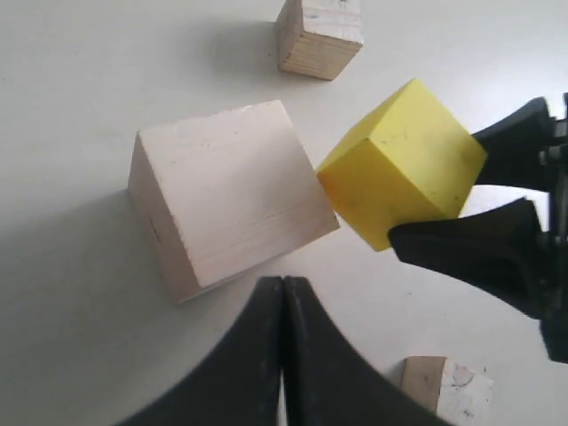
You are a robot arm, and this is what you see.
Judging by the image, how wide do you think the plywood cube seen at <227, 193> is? About 10.1 centimetres.
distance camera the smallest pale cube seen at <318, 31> About 31.1 centimetres.
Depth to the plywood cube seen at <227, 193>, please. About 20.9 centimetres.
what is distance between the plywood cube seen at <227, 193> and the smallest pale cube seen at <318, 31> About 16.2 centimetres.
